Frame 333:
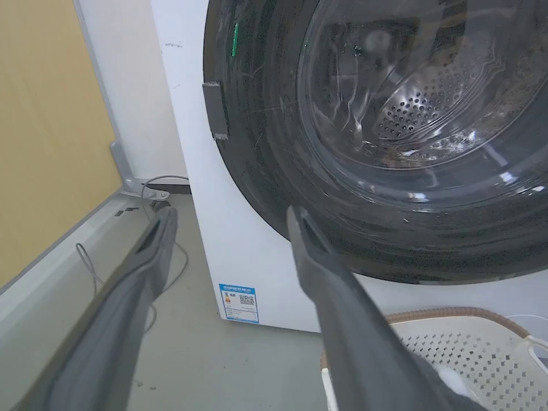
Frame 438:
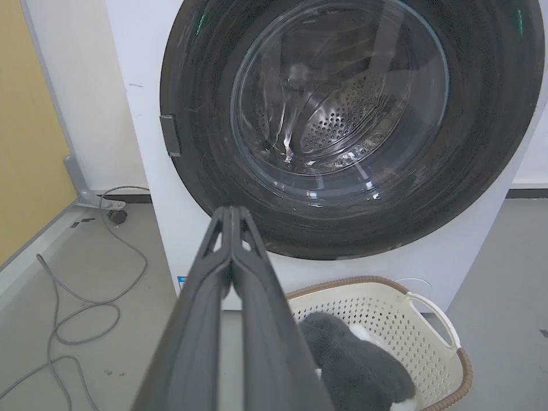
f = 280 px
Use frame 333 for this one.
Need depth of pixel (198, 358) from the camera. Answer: 54.7 cm
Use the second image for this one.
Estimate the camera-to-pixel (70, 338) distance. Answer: 61.3 cm
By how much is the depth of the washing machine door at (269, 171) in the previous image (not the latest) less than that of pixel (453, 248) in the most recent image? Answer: 22.3 cm
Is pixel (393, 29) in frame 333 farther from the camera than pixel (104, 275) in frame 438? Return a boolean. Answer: False
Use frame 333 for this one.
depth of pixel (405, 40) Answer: 30.7 cm
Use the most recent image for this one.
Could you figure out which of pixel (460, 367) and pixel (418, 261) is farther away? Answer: Pixel (418, 261)
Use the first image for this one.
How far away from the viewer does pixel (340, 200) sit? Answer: 37.0 cm
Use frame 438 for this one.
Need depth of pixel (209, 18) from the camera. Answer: 31.9 cm
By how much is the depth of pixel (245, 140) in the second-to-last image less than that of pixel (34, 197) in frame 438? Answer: 48.8 cm
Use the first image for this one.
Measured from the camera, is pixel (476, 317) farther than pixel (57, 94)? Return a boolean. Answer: False
